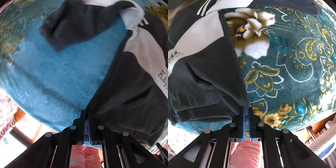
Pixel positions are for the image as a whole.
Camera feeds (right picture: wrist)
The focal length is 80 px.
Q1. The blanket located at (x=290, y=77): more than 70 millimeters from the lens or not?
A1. Yes

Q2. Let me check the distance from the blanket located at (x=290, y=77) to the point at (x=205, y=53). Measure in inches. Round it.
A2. 8 inches

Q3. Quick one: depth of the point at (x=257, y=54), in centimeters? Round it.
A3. 15 centimeters

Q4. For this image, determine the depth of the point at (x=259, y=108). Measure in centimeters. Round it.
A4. 17 centimeters

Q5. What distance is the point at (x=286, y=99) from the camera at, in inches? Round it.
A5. 6 inches

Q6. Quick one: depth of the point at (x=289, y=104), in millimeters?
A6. 158 millimeters

